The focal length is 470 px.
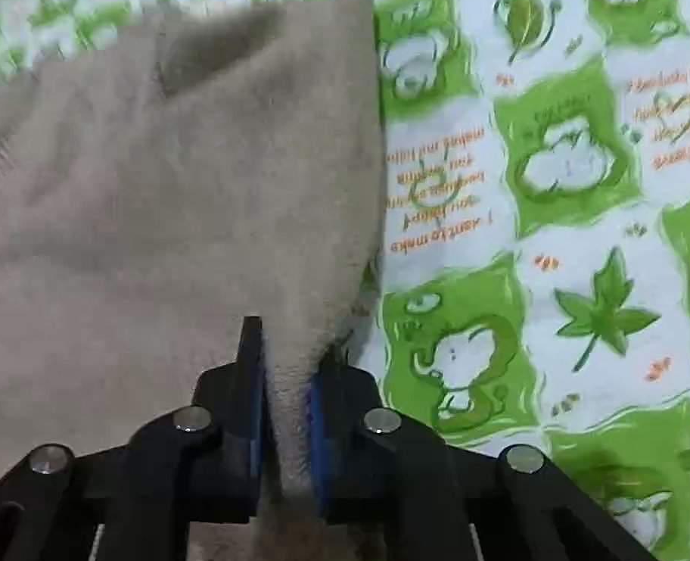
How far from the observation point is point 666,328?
9.2 centimetres

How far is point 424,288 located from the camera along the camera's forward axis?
12.0 cm

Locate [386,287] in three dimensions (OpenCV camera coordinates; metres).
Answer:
(0.011, 0.002, 0.125)

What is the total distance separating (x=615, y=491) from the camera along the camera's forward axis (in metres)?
0.086

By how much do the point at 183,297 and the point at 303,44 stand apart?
0.085m

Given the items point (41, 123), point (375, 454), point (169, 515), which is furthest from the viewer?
point (41, 123)

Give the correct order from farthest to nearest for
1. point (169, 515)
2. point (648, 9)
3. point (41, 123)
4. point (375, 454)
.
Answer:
1. point (41, 123)
2. point (648, 9)
3. point (375, 454)
4. point (169, 515)

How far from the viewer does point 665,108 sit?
10.2 cm

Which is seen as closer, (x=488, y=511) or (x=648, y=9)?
(x=488, y=511)

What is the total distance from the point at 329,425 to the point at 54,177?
0.494ft

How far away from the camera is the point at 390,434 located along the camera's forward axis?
8.2cm

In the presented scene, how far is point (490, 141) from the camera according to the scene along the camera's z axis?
121mm

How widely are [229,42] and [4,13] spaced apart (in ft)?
0.831

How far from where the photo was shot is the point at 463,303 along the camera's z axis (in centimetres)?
11.5

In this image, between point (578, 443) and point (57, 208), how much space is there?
18.3 centimetres

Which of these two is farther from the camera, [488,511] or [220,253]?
[220,253]

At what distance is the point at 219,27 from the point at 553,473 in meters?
0.156

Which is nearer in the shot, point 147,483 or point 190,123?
point 147,483

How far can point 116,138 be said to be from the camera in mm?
147

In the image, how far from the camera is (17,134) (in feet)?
0.585

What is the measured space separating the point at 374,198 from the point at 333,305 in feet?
0.101

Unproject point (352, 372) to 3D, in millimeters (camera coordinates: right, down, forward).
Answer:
(2, 21, 103)

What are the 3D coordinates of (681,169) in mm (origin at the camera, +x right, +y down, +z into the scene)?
(90, -24, 98)
